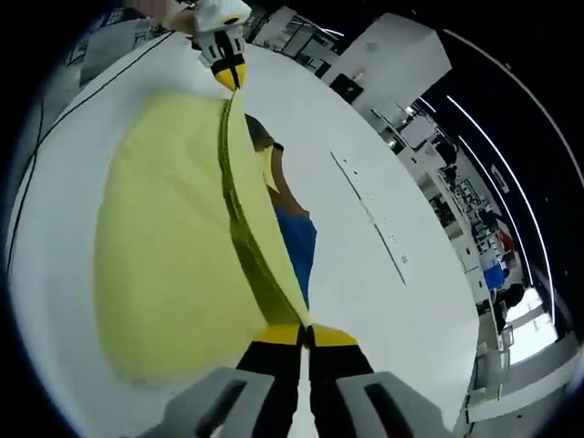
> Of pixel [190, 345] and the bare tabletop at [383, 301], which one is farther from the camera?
bare tabletop at [383, 301]
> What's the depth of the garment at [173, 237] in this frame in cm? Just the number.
12.7
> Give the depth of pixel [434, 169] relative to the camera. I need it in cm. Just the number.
178.1
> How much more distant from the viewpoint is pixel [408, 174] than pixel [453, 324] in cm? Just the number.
40.6
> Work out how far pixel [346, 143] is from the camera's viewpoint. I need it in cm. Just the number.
45.7
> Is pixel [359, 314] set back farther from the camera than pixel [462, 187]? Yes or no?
no
